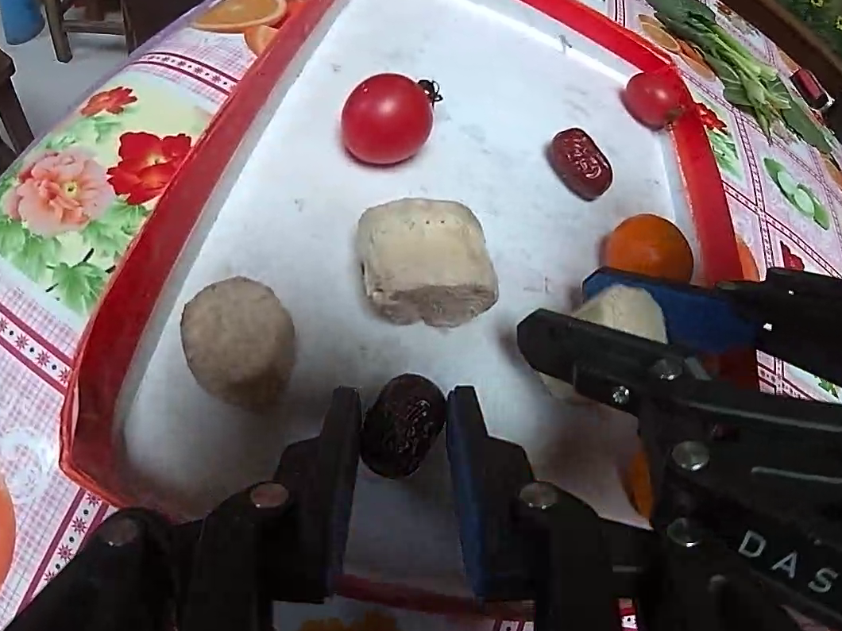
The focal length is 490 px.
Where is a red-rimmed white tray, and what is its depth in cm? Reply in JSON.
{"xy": [268, 199], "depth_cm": 15.6}
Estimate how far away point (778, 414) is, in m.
0.07
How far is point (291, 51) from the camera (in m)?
0.17
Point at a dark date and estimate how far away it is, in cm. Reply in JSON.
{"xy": [405, 417], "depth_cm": 11.3}
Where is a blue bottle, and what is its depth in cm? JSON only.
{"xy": [25, 9], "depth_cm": 103.6}
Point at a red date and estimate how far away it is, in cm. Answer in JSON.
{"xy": [577, 159], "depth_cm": 18.8}
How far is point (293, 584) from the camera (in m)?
0.06
